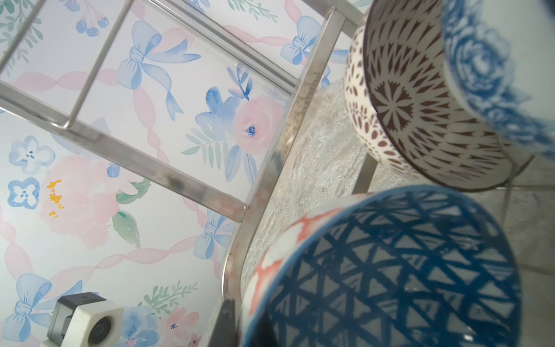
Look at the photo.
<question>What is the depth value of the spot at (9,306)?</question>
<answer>roughly 406 mm</answer>
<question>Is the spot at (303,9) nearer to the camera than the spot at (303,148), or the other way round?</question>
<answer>the spot at (303,9)</answer>
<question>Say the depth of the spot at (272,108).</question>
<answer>roughly 620 mm</answer>
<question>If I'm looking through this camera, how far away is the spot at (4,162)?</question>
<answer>roughly 394 mm</answer>
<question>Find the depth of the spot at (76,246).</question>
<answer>roughly 451 mm</answer>
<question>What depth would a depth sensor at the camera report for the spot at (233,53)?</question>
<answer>roughly 554 mm</answer>
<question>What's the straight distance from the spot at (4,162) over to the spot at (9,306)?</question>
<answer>roughly 273 mm</answer>
